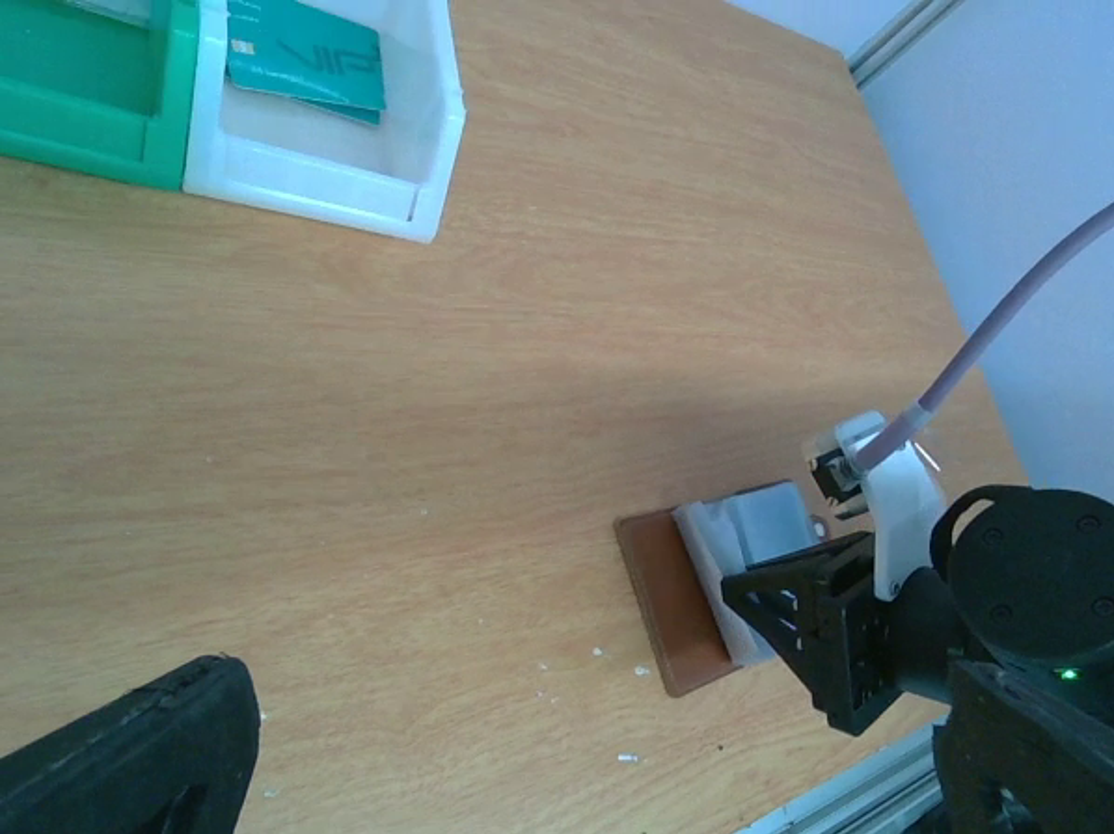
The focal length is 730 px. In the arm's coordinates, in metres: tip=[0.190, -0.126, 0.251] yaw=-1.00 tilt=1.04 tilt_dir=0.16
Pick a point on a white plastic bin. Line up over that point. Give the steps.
White plastic bin: at (263, 149)
Where the gripper would land: (239, 760)
Error right in the picture ≈ -0.052 m (measured parallel to the ground, though from here the point appears right of the landing spot)
Error up in the picture ≈ 0.254 m
Picture right, in the arm's axes = (cos(yaw), sin(yaw)) = (cos(-1.00), sin(-1.00)) = (0.540, -0.841)
Picture up, in the arm's axes = (-sin(yaw), cos(yaw)) = (0.841, 0.540)
Move = error right × picture right + error up × picture up = -0.052 × (0.540, -0.841) + 0.254 × (0.841, 0.540) = (0.186, 0.181) m
Target = tip + move = (0.190, -0.126) + (0.186, 0.181) = (0.376, 0.055) m
Length of the move = √(0.186² + 0.181²) = 0.260 m
Lined up already (within 0.02 m)? 0.260 ≥ 0.02, so no
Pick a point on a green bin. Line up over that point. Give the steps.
Green bin: at (118, 82)
Where the gripper would land: (239, 760)
Error right in the picture ≈ -0.119 m
Error up in the picture ≈ 0.299 m
Picture right, in the arm's axes = (cos(yaw), sin(yaw)) = (cos(-1.00), sin(-1.00)) = (0.540, -0.841)
Picture up, in the arm's axes = (-sin(yaw), cos(yaw)) = (0.841, 0.540)
Move = error right × picture right + error up × picture up = -0.119 × (0.540, -0.841) + 0.299 × (0.841, 0.540) = (0.187, 0.262) m
Target = tip + move = (0.190, -0.126) + (0.187, 0.262) = (0.377, 0.136) m
Length of the move = √(0.187² + 0.262²) = 0.322 m
Lined up already (within 0.02 m)? 0.322 ≥ 0.02, so no
